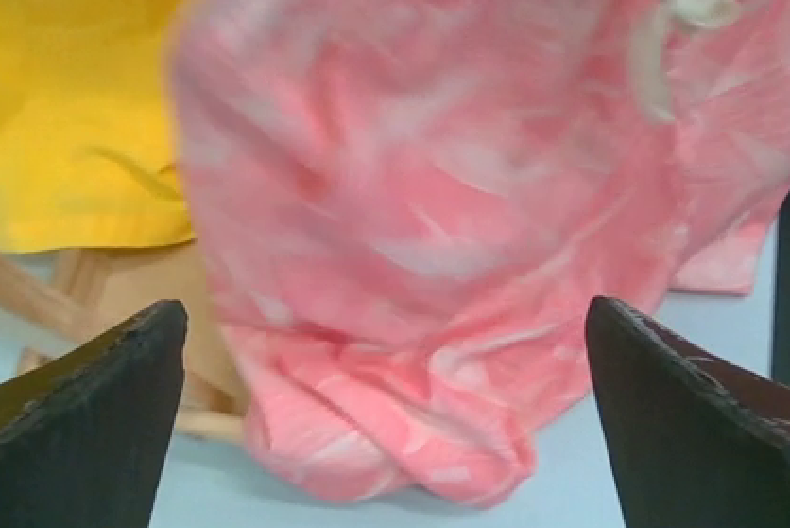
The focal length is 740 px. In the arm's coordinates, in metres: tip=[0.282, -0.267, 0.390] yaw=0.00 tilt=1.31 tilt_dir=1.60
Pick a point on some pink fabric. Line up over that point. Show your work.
Pink fabric: pixel (431, 165)
Going straight down, the gripper lands at: (459, 482)
Error right in the image ≈ 0.000 m
Error up in the image ≈ 0.125 m
Image right, in the arm's axes = (cos(yaw), sin(yaw)) = (cos(0.00), sin(0.00)) = (1.000, 0.000)
Image up, in the arm's axes = (-sin(yaw), cos(yaw)) = (0.000, 1.000)
Move = error right × image right + error up × image up = 0.000 × (1.000, 0.000) + 0.125 × (0.000, 1.000) = (0.000, 0.125) m
Goal = tip + move = (0.282, -0.267) + (0.000, 0.125) = (0.282, -0.142) m
Distance to move = √(0.000² + 0.125²) = 0.125 m
Lined up to begin with (within 0.02 m)? 0.125 ≥ 0.02, so no
